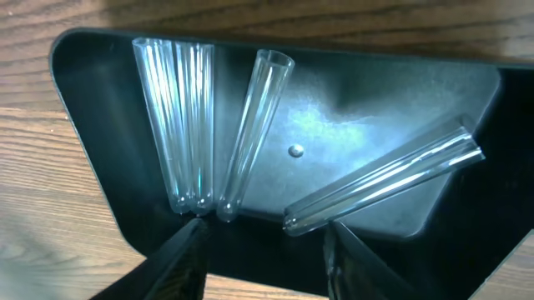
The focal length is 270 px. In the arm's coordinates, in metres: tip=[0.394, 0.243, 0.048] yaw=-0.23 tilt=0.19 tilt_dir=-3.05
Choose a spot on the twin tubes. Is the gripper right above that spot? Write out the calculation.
Twin tubes: at (185, 125)
Spot straight below the gripper: (289, 149)
Offset right in the image ~ -0.059 m
Offset up in the image ~ 0.010 m
Image right, in the arm's axes = (cos(yaw), sin(yaw)) = (cos(-0.23), sin(-0.23)) = (0.974, -0.228)
Image up, in the arm's axes = (-sin(yaw), cos(yaw)) = (0.228, 0.974)
Move = offset right * image right + offset up * image up = -0.059 * (0.974, -0.228) + 0.010 * (0.228, 0.974) = (-0.055, 0.023) m
Target = tip + move = (0.394, 0.243) + (-0.055, 0.023) = (0.339, 0.266) m
Length of the move = sqrt((-0.055)**2 + 0.023**2) = 0.060 m
Lined up (within 0.02 m)? 0.060 >= 0.02, so no
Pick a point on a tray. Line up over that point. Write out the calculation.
Tray: at (99, 125)
Spot straight below the gripper: (289, 149)
Offset right in the image ~ -0.083 m
Offset up in the image ~ 0.023 m
Image right, in the arm's axes = (cos(yaw), sin(yaw)) = (cos(-0.23), sin(-0.23)) = (0.974, -0.228)
Image up, in the arm's axes = (-sin(yaw), cos(yaw)) = (0.228, 0.974)
Move = offset right * image right + offset up * image up = -0.083 * (0.974, -0.228) + 0.023 * (0.228, 0.974) = (-0.076, 0.041) m
Target = tip + move = (0.394, 0.243) + (-0.076, 0.041) = (0.318, 0.284) m
Length of the move = sqrt((-0.076)**2 + 0.041**2) = 0.086 m
Lined up before the move (within 0.02 m)? 0.086 >= 0.02, so no
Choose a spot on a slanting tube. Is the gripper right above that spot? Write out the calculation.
Slanting tube: at (384, 180)
Spot straight below the gripper: (289, 149)
Offset right in the image ~ 0.053 m
Offset up in the image ~ -0.013 m
Image right, in the arm's axes = (cos(yaw), sin(yaw)) = (cos(-0.23), sin(-0.23)) = (0.974, -0.228)
Image up, in the arm's axes = (-sin(yaw), cos(yaw)) = (0.228, 0.974)
Move = offset right * image right + offset up * image up = 0.053 * (0.974, -0.228) + (-0.013) * (0.228, 0.974) = (0.049, -0.025) m
Target = tip + move = (0.394, 0.243) + (0.049, -0.025) = (0.443, 0.218) m
Length of the move = sqrt(0.049**2 + (-0.025)**2) = 0.055 m
Lined up (within 0.02 m)? 0.055 >= 0.02, so no
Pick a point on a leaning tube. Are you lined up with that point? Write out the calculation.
Leaning tube: at (254, 125)
Spot straight below the gripper: (289, 149)
Offset right in the image ~ -0.019 m
Offset up in the image ~ 0.013 m
Image right, in the arm's axes = (cos(yaw), sin(yaw)) = (cos(-0.23), sin(-0.23)) = (0.974, -0.228)
Image up, in the arm's axes = (-sin(yaw), cos(yaw)) = (0.228, 0.974)
Move = offset right * image right + offset up * image up = -0.019 * (0.974, -0.228) + 0.013 * (0.228, 0.974) = (-0.016, 0.017) m
Target = tip + move = (0.394, 0.243) + (-0.016, 0.017) = (0.378, 0.260) m
Length of the move = sqrt((-0.016)**2 + 0.017**2) = 0.023 m
Lined up (within 0.02 m)? 0.023 >= 0.02, so no
